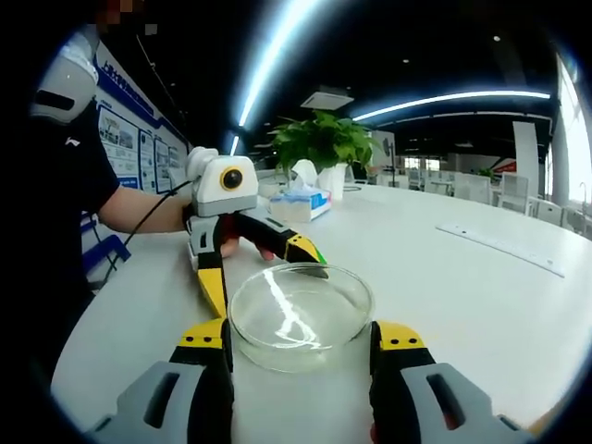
Q: Camera-to-spot at pixel (240, 97) range? Use feet. Return JSON.
A: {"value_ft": 11}
Q: Give the depth of the spot at pixel (288, 88) relative to the camera. Use feet. Return JSON.
A: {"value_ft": 11}
Q: Are the camera and the spot at pixel (204, 313) more than 0.36 feet apart? Return JSON.
A: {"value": true}
Q: Can you tell how far the spot at pixel (163, 164) is from the camera? Use feet. Return JSON.
A: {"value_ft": 10}
